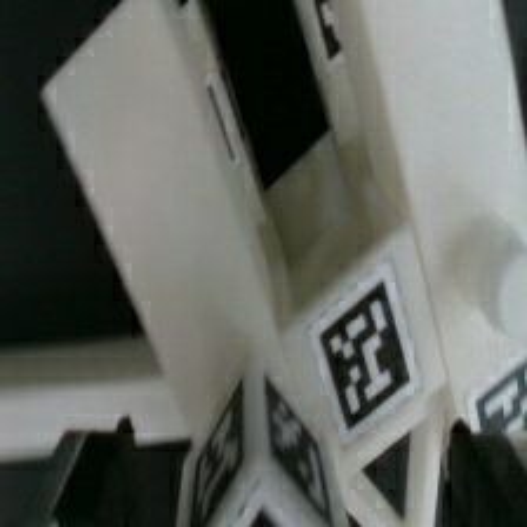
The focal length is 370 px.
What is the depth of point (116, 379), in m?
0.181
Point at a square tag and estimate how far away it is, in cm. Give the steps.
Location: (363, 349)
Opposite edges: (319, 366), (408, 341)
Size in pixels = sqrt((408 - 319)^2 + (366 - 341)^2) = 92 px
True size: about 2.6 cm
Distance = focal length * true size / size in pixels = 370 * 2.6 / 92 = 10.5 cm
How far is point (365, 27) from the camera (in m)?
0.092
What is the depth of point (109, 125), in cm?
9.0
